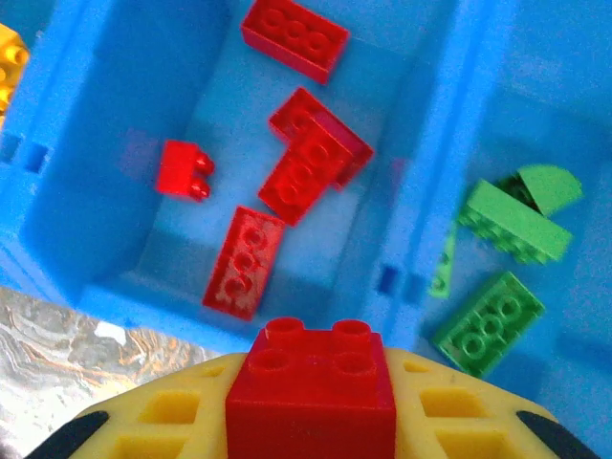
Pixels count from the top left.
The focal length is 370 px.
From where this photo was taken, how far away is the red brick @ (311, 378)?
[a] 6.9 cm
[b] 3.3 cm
a
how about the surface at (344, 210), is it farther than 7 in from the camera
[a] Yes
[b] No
a
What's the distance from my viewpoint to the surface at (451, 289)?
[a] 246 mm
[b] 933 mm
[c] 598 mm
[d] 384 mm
a
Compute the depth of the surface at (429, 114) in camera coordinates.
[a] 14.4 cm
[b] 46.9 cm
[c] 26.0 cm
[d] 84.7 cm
a
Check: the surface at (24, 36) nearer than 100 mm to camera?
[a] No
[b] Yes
a
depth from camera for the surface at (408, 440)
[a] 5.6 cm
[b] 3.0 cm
a
